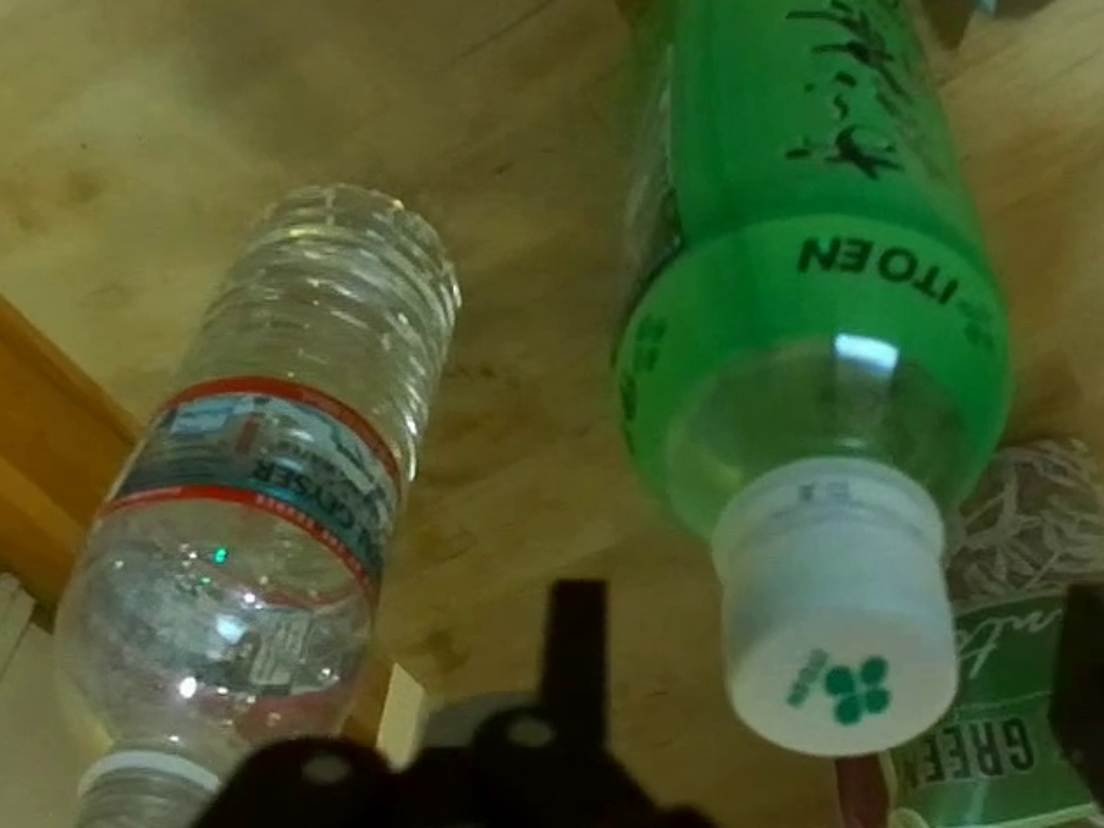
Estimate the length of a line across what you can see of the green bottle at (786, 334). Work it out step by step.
True span ≈ 6.0 cm
Endpoints: (616, 386), (991, 272)
Span in the image = √((991 - 616)² + (386 - 272)²) = 392 px
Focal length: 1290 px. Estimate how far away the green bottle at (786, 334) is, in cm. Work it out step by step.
Distance from the camera = focal length × true span / span in the image = 1290 × 6.0 / 392 = 19.7 cm
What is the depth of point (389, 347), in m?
0.312
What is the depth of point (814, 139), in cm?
21.1
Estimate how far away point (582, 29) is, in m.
0.323
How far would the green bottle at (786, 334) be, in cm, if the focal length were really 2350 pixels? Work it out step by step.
Distance from the camera = focal length × true span / span in the image = 2350 × 6.0 / 392 = 36.0 cm
